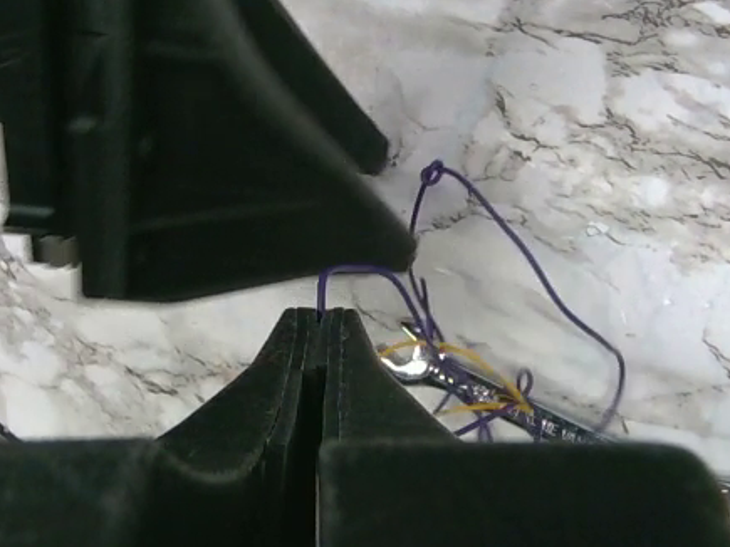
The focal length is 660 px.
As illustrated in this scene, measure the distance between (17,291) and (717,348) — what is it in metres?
0.315

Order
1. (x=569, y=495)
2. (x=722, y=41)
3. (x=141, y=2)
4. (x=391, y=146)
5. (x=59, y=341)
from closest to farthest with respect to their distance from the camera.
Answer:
(x=569, y=495) → (x=141, y=2) → (x=722, y=41) → (x=391, y=146) → (x=59, y=341)

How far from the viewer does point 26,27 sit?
0.117 m

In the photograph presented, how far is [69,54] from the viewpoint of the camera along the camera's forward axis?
124mm

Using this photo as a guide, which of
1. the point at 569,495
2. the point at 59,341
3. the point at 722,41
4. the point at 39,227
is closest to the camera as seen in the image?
the point at 569,495

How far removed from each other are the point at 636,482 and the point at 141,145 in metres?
0.120

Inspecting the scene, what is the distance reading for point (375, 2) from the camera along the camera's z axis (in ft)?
0.860

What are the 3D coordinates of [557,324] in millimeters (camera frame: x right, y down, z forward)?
(69, 18, 238)

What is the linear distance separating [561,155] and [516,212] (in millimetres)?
26

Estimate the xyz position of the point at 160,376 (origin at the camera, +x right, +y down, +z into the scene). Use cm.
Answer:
(-9.3, 4.7, 30.0)

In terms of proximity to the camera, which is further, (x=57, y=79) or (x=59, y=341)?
(x=59, y=341)

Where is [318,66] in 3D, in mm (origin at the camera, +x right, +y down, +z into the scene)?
(-14, -63, 196)

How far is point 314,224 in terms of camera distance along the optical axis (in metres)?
0.164

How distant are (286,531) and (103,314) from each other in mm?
275

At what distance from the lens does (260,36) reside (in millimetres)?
183

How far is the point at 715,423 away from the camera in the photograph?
22.1cm

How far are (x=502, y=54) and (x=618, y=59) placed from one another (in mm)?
41

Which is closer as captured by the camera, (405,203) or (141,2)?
(141,2)

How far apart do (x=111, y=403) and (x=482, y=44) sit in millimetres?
230

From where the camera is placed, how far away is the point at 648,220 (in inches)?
8.95

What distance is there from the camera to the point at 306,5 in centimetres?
27.3

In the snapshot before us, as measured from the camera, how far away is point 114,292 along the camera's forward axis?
14.6cm

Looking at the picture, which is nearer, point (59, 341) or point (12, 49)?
point (12, 49)
